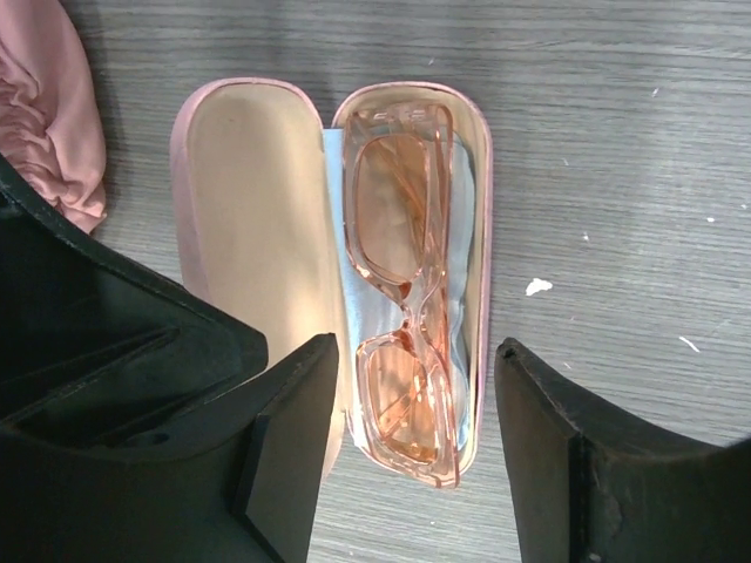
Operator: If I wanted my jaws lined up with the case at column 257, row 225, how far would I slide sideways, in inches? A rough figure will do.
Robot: That's 2 in to the left.
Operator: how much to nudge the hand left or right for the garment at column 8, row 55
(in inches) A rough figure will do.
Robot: 6 in to the left.
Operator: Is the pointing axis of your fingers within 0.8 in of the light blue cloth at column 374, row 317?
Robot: No.
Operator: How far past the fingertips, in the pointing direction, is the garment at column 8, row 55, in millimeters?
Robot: I'd say 101 mm.
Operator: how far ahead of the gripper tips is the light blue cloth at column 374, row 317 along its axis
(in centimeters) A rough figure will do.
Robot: I'd say 3 cm.
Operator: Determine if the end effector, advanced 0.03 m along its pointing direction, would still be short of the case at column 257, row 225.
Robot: Yes.
